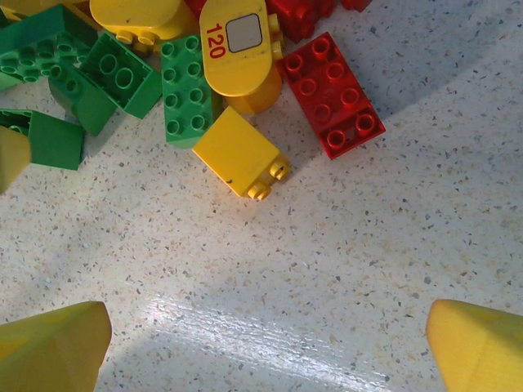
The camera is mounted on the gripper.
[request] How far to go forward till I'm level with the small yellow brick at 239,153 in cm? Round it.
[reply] Roughly 9 cm.
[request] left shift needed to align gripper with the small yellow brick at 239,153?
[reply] Yes
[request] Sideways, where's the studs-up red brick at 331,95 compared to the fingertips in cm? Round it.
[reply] Estimate: 3 cm to the right.
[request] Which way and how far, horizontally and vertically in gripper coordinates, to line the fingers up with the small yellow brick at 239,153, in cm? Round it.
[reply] The gripper should go 1 cm to the left and 2 cm up.
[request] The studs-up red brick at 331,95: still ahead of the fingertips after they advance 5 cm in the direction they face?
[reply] Yes
